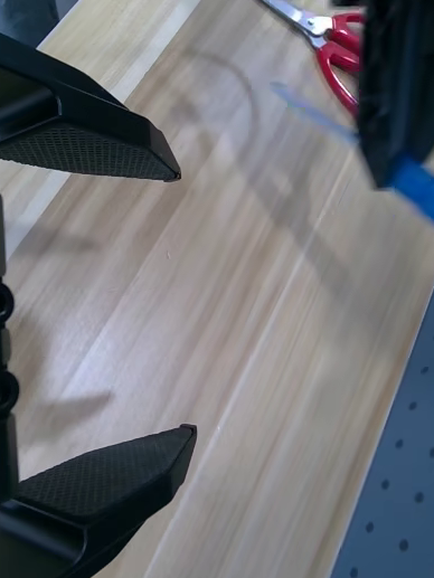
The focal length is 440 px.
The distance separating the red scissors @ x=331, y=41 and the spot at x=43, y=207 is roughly 9.0 in.
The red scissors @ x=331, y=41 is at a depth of 12.0 in.
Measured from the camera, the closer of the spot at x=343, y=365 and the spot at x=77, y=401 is the spot at x=77, y=401.
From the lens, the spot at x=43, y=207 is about 9.1 in away.
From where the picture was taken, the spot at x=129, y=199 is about 9.9 in away.
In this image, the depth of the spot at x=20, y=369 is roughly 8.7 in.
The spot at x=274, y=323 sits 10.8 in from the camera.
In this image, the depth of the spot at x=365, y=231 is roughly 12.1 in.
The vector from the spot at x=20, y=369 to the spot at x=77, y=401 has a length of 1.3 in.
